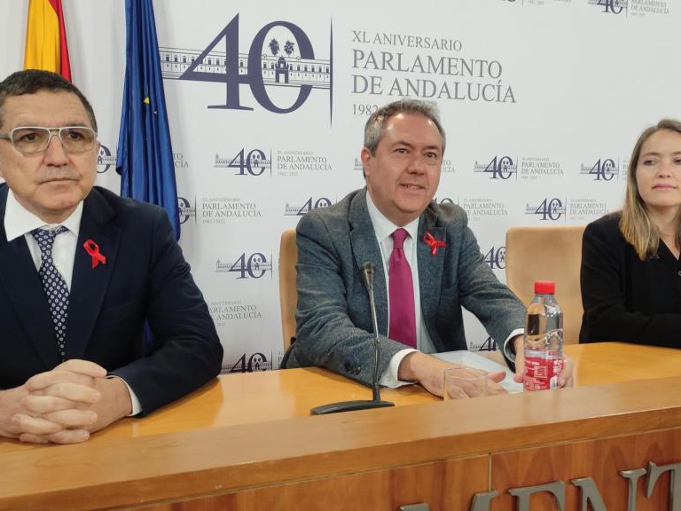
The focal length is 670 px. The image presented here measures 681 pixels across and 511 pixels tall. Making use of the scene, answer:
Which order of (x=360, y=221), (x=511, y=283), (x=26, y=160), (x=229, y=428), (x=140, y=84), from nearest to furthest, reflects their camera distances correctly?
1. (x=229, y=428)
2. (x=26, y=160)
3. (x=360, y=221)
4. (x=511, y=283)
5. (x=140, y=84)

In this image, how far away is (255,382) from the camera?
1579 millimetres

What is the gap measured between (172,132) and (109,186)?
1.32ft

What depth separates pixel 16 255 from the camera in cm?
161

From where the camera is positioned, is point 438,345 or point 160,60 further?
point 160,60

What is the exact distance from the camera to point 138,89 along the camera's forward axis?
315cm

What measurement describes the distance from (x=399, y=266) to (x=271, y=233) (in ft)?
5.21

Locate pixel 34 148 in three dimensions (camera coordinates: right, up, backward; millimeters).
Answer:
(-748, 261, -1660)

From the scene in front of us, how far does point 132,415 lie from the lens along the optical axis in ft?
4.44

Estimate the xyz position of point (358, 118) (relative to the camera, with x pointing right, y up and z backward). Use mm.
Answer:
(99, 743, -3651)

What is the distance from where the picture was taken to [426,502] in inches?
28.6

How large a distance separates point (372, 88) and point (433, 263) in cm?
183

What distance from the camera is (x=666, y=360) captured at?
1822 millimetres

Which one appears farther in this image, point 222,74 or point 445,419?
point 222,74

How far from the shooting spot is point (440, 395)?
4.91 feet

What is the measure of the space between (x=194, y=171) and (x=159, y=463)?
9.34ft

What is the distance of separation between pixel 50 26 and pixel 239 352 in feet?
5.89

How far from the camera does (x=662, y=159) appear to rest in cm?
232

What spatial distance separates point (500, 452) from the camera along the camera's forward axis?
29.8 inches

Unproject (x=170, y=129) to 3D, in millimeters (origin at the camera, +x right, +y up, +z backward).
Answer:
(-838, 619, -3342)

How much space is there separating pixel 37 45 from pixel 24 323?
1920 millimetres

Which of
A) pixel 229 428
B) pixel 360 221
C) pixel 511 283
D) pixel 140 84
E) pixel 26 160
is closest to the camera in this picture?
pixel 229 428

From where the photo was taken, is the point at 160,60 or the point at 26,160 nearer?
the point at 26,160
